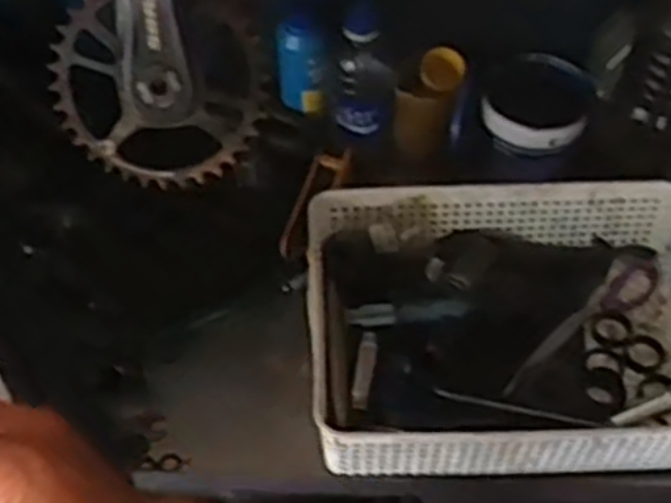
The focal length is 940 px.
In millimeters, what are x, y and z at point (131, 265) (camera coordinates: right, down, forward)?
(-177, 13, 831)

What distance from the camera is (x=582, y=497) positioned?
2.445 ft

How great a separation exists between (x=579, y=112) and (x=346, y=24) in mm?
237

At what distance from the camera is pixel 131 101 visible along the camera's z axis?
0.614 meters

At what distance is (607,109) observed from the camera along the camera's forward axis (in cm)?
85.5

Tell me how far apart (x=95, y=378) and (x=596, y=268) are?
1.453ft

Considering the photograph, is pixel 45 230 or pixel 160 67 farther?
pixel 45 230

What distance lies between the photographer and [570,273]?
32.72 inches

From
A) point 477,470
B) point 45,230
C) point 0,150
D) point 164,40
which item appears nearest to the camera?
point 164,40

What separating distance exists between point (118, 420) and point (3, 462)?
389mm

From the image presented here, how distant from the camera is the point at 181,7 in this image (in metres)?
0.605

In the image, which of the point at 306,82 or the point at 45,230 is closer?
the point at 45,230

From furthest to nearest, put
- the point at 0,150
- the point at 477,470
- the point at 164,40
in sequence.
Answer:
1. the point at 0,150
2. the point at 477,470
3. the point at 164,40

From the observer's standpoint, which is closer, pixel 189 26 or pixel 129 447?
pixel 189 26

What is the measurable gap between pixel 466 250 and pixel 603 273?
125 millimetres

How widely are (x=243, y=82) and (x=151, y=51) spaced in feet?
0.206

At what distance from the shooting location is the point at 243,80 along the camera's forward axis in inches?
24.88

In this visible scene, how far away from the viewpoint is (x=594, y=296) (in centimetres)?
82.3

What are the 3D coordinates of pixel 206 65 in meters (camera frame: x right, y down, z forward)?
(-0.083, -0.120, 0.623)

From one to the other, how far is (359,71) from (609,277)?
0.976ft

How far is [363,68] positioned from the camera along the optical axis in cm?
88.3

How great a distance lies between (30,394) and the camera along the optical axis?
653mm

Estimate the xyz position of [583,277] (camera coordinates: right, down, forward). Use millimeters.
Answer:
(222, 24, 830)
